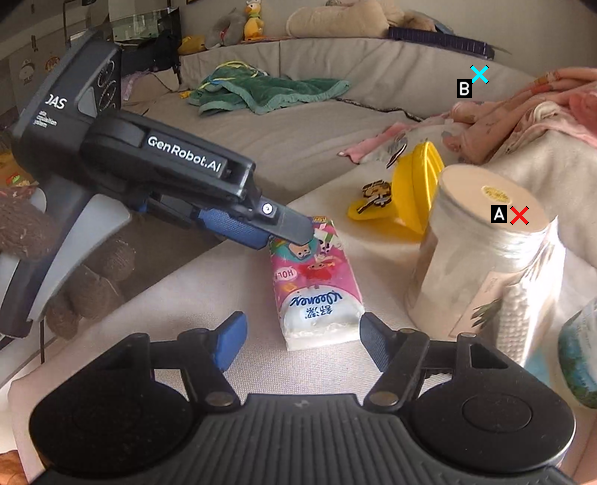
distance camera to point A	0.11 m
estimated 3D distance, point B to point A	0.83 m
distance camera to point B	0.59 m
